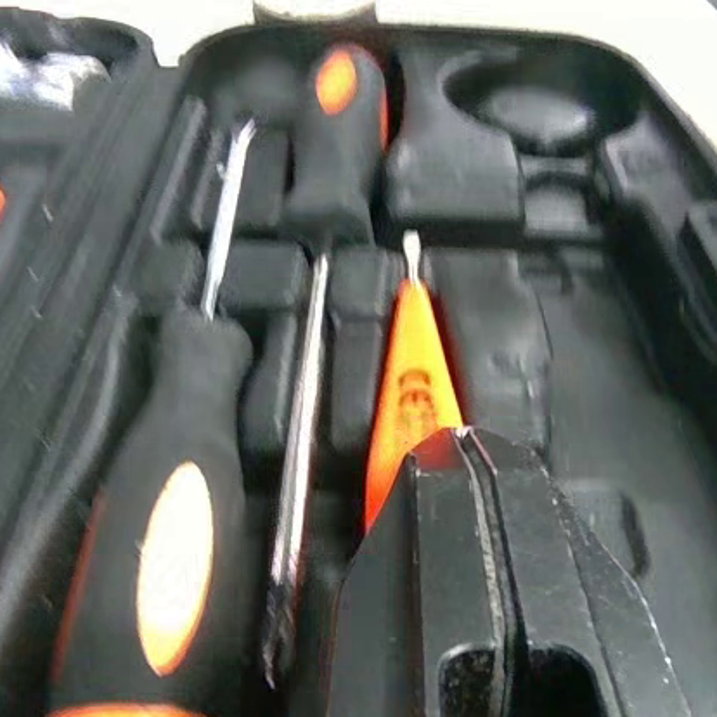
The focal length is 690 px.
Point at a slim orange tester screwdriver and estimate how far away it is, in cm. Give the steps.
Location: (411, 373)
Edge pixels: (382, 380), (453, 392)
Size in the image = sqrt((453 - 382)**2 + (392 - 380)**2) = 72 px
Real size ~ 1.3 cm
Distance from the camera = focal length * real size / size in the image = 690 * 1.3 / 72 = 12.5 cm
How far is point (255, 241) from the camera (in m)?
0.145
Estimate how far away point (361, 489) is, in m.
0.111
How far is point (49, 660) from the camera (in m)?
0.087
